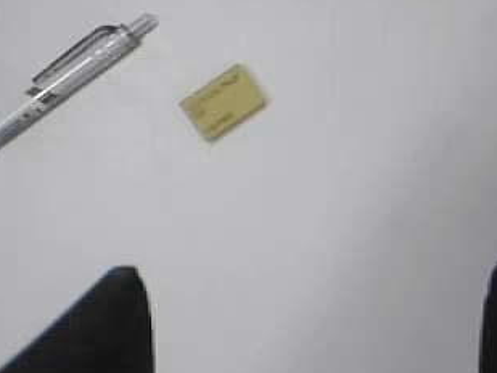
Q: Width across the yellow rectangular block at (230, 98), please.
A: ~0.9 in
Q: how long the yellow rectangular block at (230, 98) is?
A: ~1.2 in
